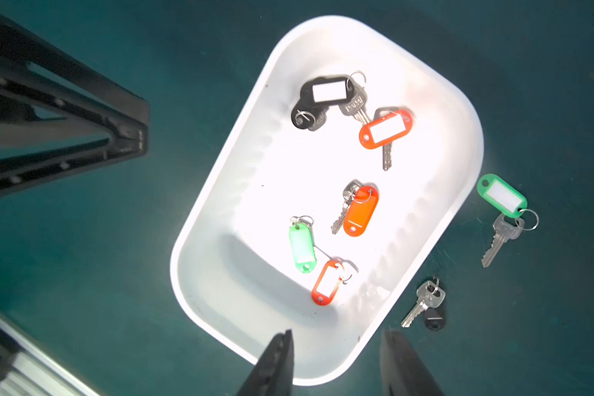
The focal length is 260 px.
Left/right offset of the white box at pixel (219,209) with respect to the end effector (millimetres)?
From here, 99 millimetres left.
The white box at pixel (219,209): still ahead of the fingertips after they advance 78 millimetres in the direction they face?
Yes
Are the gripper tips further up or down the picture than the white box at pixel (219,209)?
The gripper tips are further down in the picture.
